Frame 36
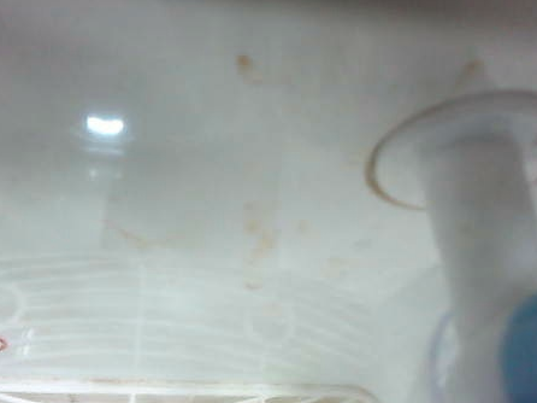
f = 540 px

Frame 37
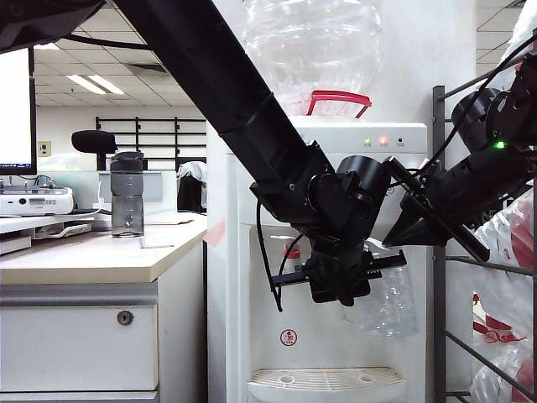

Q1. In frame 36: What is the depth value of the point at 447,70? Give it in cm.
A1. The picture puts the point at 447,70 at a depth of 7.8 centimetres.

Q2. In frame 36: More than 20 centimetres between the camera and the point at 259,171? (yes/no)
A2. No.

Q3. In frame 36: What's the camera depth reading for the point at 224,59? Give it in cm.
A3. The point at 224,59 sits 7.5 centimetres from the camera.

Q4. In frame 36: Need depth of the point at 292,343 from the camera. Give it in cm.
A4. The estimated depth of the point at 292,343 from the camera is 18.4 centimetres.

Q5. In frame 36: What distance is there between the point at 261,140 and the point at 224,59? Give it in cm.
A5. The point at 224,59 lies at a distance from the point at 261,140 of about 1.8 centimetres.

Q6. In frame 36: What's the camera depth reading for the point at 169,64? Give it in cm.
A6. The z-distance from the camera to the point at 169,64 is 7.5 centimetres.

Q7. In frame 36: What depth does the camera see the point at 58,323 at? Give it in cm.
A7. The point at 58,323 sits 15.9 centimetres from the camera.

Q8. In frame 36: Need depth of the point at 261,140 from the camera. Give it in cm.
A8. The distance between the lens and the point at 261,140 is 9.0 centimetres.

